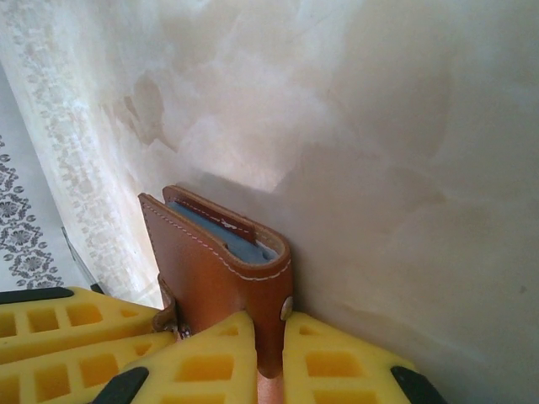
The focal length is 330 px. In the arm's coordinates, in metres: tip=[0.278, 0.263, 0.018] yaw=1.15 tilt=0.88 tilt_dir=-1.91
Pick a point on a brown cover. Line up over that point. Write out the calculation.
Brown cover: pixel (214, 285)
Going straight down, the gripper lands at: (293, 315)
Gap right in the picture ≈ -0.016 m
Gap up in the picture ≈ 0.011 m
Picture right, in the arm's axes = (cos(yaw), sin(yaw)) = (cos(1.15), sin(1.15)) = (0.408, 0.913)
Picture up, in the arm's axes = (-sin(yaw), cos(yaw)) = (-0.913, 0.408)
Move = gap right × picture right + gap up × picture up = -0.016 × (0.408, 0.913) + 0.011 × (-0.913, 0.408) = (-0.017, -0.010) m
Target = tip + move = (0.278, 0.263) + (-0.017, -0.010) = (0.261, 0.253) m
Distance to move = √((-0.017)² + (-0.010)²) = 0.01972 m
Lined up already (within 0.02 m)? 0.01972 < 0.02, so yes
